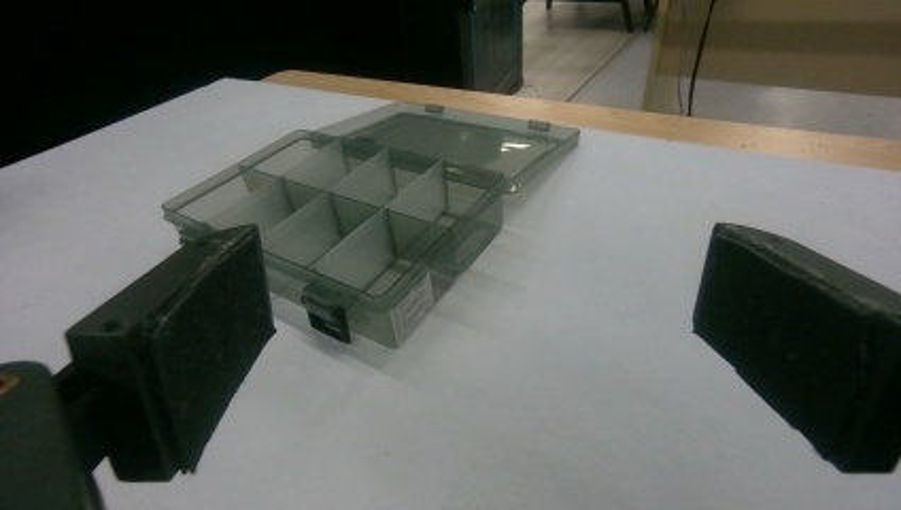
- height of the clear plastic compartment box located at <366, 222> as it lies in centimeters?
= 4.1
